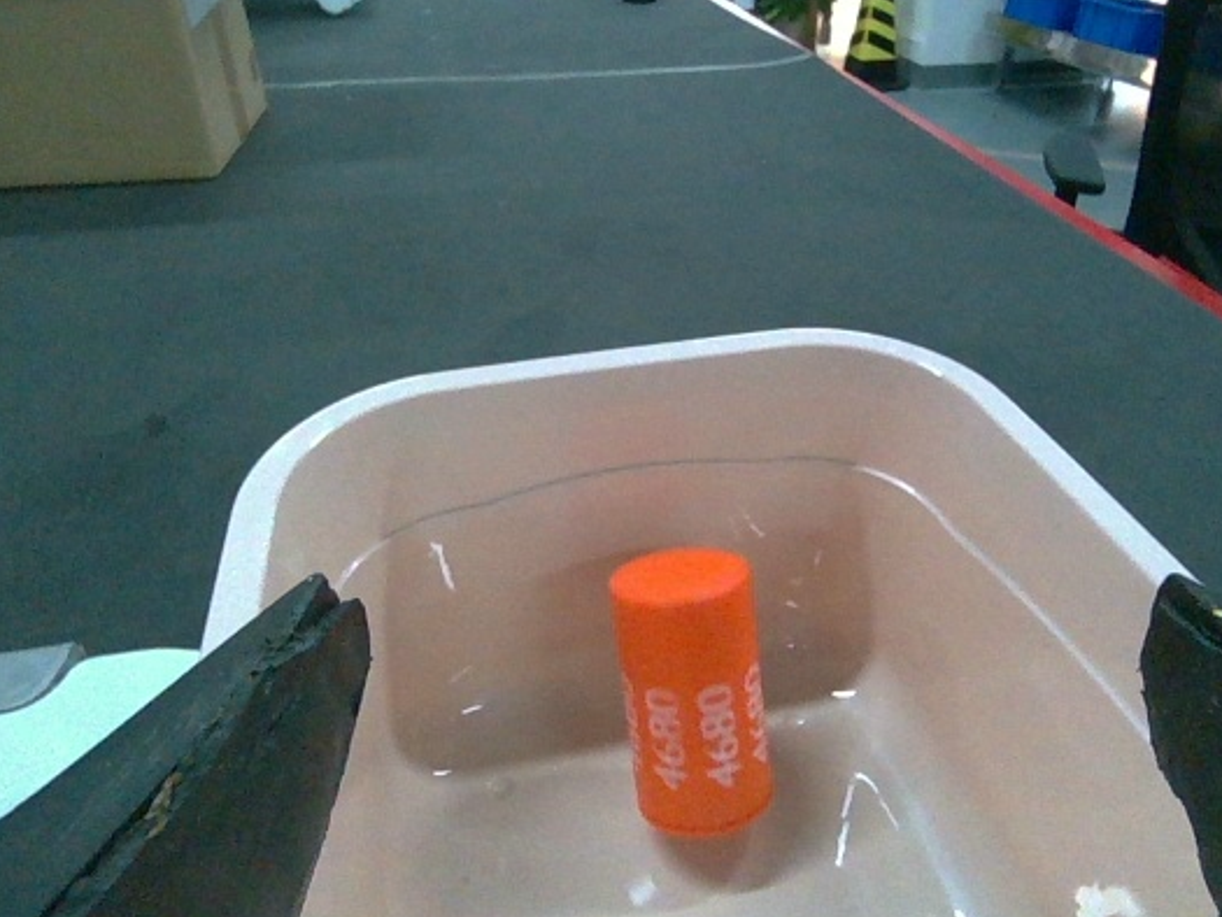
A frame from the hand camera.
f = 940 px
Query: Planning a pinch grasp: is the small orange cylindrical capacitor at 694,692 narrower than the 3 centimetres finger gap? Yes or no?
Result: no
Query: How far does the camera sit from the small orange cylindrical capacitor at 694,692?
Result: It's about 11.9 inches away.
